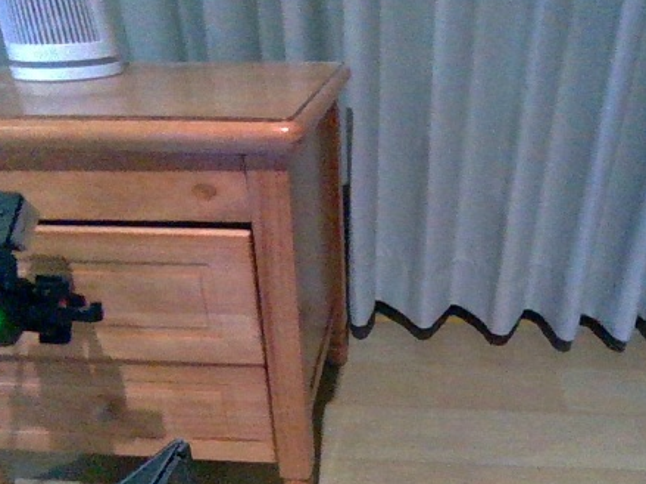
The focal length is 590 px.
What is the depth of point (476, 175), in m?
0.978
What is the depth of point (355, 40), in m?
0.857
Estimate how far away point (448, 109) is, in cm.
91.4
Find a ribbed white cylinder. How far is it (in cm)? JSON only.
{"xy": [53, 22], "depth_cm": 64.3}
